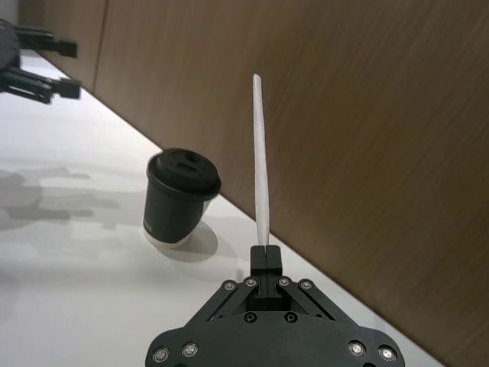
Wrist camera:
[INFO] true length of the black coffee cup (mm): 119
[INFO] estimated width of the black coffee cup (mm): 74
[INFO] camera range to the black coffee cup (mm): 323
